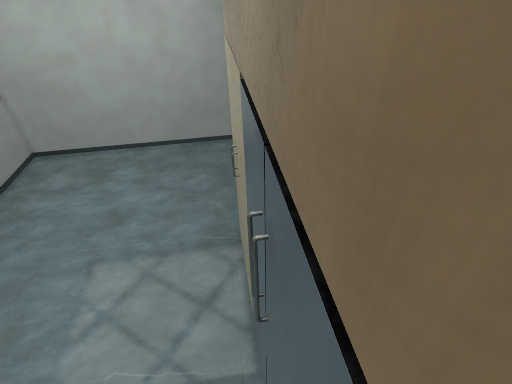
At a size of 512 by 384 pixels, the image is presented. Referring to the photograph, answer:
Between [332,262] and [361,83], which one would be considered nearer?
[361,83]

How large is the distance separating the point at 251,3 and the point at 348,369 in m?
0.803

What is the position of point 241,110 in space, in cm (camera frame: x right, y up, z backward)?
(-6.5, 36.5, -132.3)

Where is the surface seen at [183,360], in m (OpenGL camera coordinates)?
(-0.515, -1.196, -2.094)

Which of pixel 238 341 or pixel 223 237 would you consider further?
pixel 223 237

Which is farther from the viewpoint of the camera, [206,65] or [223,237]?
[206,65]

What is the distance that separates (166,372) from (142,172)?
8.913ft

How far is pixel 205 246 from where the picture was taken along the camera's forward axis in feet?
9.693

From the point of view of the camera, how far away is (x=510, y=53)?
11.9 centimetres

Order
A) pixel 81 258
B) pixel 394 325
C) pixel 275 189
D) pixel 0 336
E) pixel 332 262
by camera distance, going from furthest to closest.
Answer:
pixel 81 258, pixel 0 336, pixel 275 189, pixel 332 262, pixel 394 325

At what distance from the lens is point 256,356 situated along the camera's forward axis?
6.900 feet

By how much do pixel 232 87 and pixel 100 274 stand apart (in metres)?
2.115

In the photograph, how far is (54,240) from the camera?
10.086ft

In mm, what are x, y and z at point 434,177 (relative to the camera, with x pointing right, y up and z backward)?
(102, 8, -169)

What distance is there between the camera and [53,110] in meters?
4.160

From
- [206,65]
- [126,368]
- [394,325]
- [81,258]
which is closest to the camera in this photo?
[394,325]

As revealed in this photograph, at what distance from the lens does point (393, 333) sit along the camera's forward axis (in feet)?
0.765

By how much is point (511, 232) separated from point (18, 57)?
505.2 centimetres

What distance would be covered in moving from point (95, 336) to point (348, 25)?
2689 millimetres

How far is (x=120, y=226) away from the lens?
126.74 inches

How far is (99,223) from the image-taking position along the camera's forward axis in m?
3.266

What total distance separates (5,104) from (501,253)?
5.385 metres

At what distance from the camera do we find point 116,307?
243.9 cm
